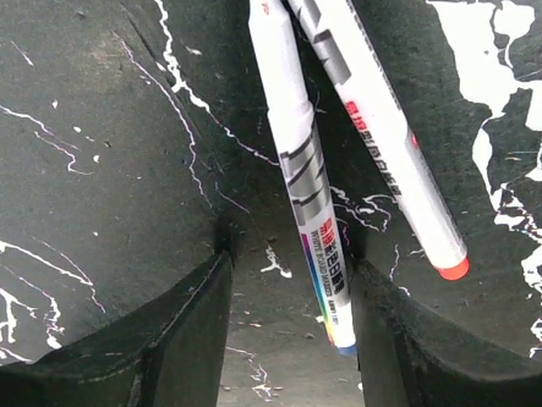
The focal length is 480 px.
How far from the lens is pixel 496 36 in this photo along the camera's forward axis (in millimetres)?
94

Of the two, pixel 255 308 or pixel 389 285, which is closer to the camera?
pixel 389 285

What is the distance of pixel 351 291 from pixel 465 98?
0.060m

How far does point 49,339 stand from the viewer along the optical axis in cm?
18.9

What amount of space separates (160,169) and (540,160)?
0.313 feet

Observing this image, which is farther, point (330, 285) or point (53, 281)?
point (53, 281)

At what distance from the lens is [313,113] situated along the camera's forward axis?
10.6 centimetres

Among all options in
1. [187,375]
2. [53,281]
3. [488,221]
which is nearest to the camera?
[187,375]

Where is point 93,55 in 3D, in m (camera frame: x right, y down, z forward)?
(-0.038, -0.031, 0.103)

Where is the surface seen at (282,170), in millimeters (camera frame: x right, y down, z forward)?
(3, -8, 113)

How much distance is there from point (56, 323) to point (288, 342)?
86mm

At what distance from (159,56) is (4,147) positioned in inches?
1.99

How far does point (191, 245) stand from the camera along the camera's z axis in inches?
5.71

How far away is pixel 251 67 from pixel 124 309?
0.107 metres

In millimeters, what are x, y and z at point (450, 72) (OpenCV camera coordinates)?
(39, -28, 101)

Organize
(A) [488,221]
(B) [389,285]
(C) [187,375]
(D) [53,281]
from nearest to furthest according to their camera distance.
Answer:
(C) [187,375] → (B) [389,285] → (A) [488,221] → (D) [53,281]

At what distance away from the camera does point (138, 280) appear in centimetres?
15.9

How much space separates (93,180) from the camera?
0.129 meters

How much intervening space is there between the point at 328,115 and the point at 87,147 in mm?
60

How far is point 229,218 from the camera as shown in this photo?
0.136 m

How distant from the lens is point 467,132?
11.1 centimetres

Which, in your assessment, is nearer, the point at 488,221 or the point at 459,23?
the point at 459,23

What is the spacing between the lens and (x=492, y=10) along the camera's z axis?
0.297 ft
